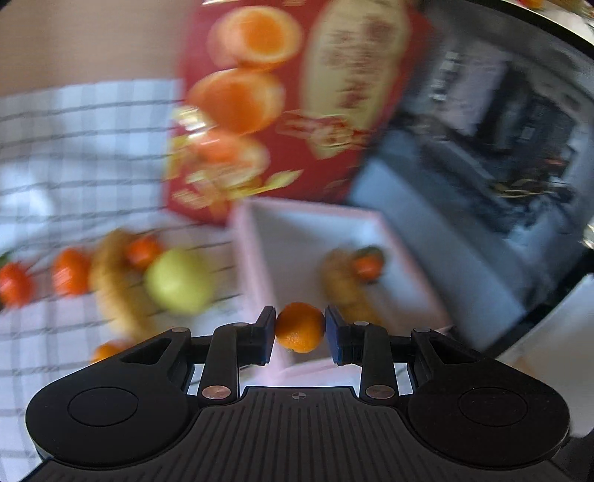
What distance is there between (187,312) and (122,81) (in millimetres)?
276

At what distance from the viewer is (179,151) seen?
28.3cm

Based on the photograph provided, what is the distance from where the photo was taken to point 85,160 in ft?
0.822

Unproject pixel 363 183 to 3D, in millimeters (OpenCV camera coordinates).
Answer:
(102, -95, 417)

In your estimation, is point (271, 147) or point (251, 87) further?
point (271, 147)

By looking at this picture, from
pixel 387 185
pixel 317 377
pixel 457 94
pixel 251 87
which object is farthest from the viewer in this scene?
pixel 387 185

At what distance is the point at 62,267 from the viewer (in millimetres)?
187

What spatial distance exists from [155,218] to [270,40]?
9.87 inches

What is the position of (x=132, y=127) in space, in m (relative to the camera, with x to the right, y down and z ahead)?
(-0.209, -0.149, 0.285)

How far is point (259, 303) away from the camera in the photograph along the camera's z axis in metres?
0.227

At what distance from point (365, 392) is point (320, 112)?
0.280 meters

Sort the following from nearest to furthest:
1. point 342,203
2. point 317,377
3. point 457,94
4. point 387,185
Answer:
point 317,377, point 457,94, point 387,185, point 342,203

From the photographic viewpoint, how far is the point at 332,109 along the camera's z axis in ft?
0.909

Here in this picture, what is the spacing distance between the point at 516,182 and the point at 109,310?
1.470 feet

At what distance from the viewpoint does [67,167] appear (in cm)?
23.1

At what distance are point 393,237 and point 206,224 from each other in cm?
24.4

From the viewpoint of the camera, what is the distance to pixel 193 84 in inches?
9.14

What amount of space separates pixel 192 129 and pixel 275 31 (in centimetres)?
13.5

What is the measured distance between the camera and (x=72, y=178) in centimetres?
23.7

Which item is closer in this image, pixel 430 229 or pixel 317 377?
pixel 317 377

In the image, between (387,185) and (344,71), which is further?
(387,185)

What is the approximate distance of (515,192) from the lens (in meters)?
0.244

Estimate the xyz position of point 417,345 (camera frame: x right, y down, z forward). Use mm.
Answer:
(40, 33, 82)
